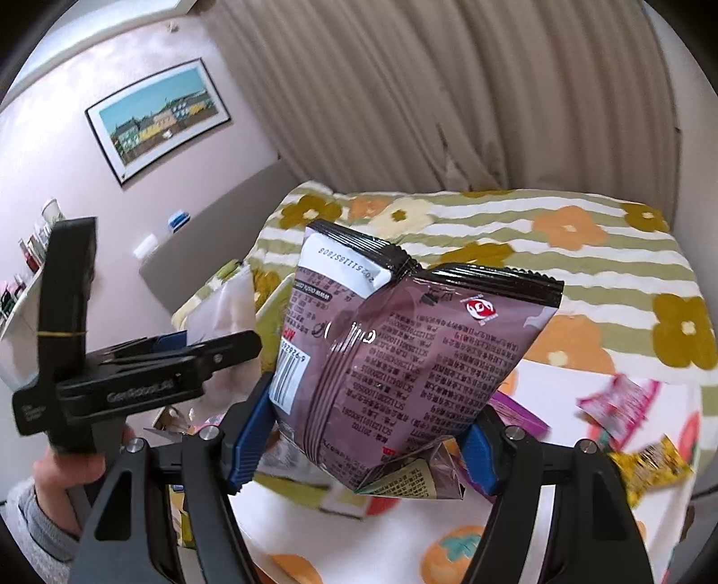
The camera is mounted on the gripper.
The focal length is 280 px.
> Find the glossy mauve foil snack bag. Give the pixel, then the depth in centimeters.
(x=404, y=351), 8.4 cm
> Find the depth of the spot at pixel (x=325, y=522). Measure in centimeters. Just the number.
25.5
